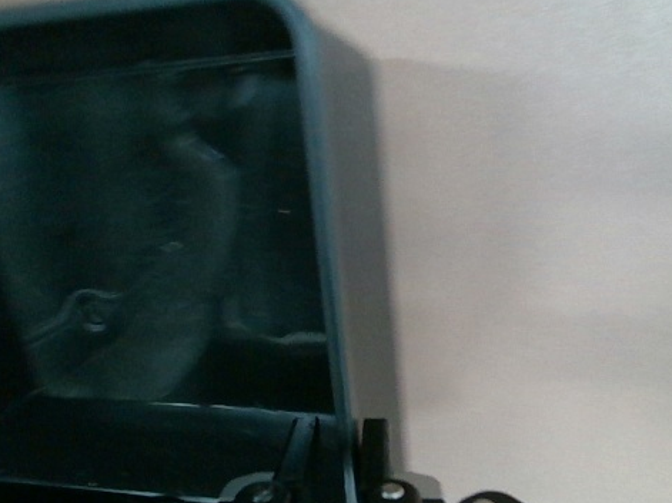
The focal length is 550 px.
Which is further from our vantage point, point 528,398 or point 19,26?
point 528,398

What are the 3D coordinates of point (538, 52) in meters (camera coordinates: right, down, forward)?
(0.083, -0.082, 0.221)

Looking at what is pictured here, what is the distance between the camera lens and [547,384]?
26.7 centimetres

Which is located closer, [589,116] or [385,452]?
[385,452]

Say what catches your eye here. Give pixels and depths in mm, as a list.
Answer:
- box wall [330,275]: 135 mm

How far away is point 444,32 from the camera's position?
225 millimetres

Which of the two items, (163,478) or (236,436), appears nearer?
(163,478)

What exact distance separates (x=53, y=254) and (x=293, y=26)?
20.8cm

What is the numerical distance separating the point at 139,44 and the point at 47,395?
203mm

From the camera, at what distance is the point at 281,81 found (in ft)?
0.73

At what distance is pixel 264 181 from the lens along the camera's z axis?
0.778ft

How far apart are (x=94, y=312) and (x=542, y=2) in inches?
9.70

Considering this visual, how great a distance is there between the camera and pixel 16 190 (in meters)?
0.27

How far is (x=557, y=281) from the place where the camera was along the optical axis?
0.819 feet

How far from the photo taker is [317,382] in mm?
258

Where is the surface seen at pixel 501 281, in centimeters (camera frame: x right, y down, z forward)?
(7.8, 1.4, 25.4)

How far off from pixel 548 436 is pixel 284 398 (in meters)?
0.14

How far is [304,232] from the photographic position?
0.786 feet
